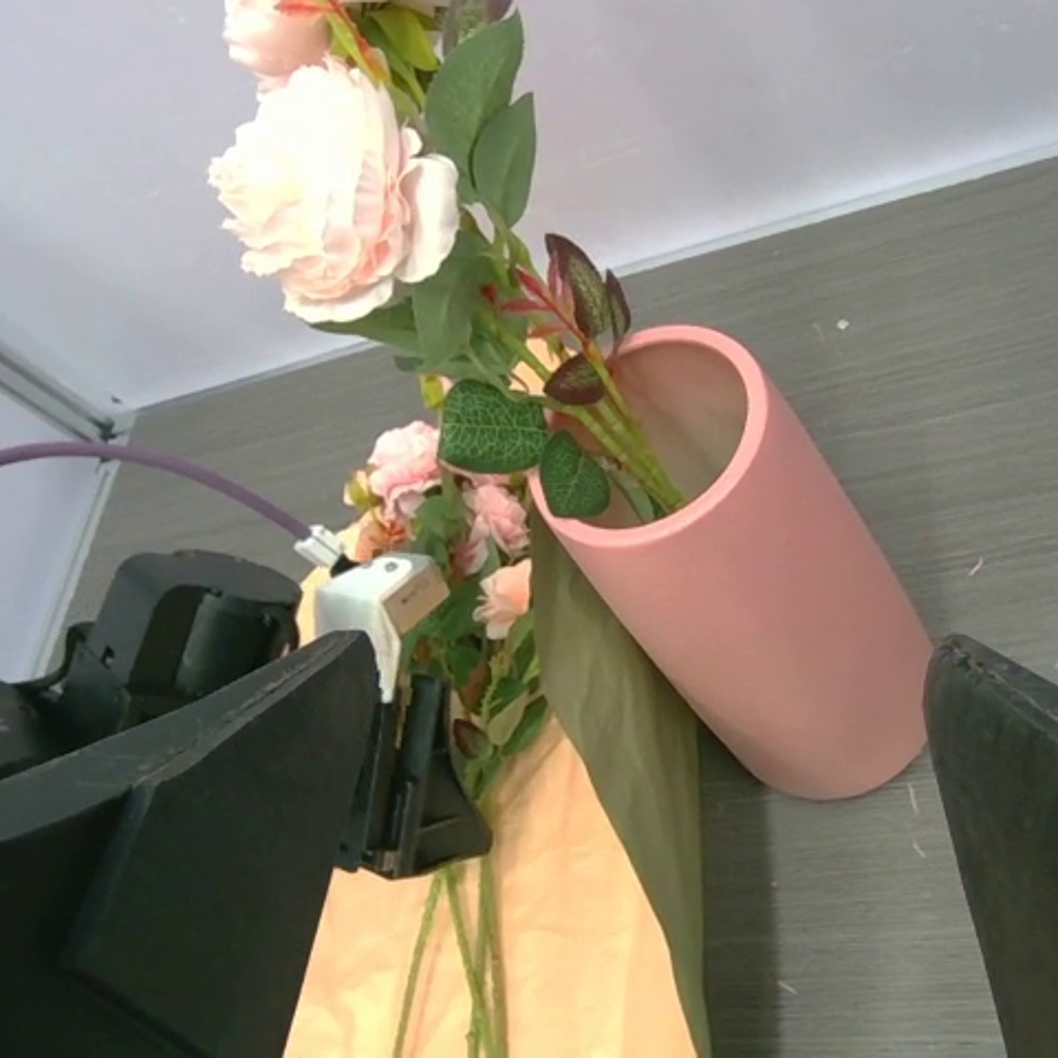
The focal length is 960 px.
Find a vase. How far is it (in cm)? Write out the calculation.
Pixel: (774, 596)
Edges: (648, 653), (841, 489)
Apparent size = sqrt((841 - 648)^2 + (653 - 489)^2) = 253 px
Real size ≈ 9.5 cm
Distance from the camera = focal length * real size / apparent size = 960 * 9.5 / 253 = 36.0 cm
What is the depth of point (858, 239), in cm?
69.4
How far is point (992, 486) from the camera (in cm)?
56.3
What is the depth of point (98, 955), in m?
0.078
